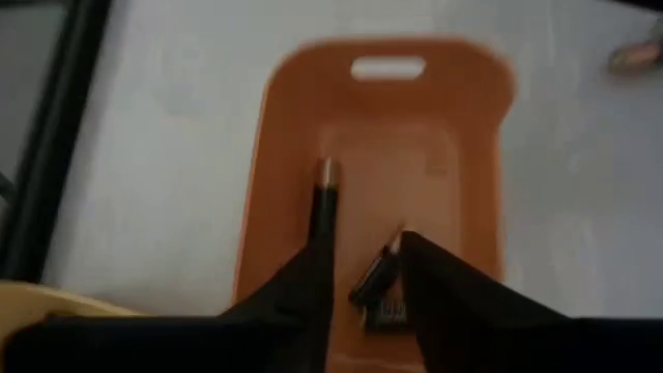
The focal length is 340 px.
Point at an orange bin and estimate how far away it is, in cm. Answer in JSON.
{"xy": [471, 155], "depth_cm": 16.2}
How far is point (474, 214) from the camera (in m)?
0.155
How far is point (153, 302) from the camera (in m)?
0.186
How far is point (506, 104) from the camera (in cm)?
13.6
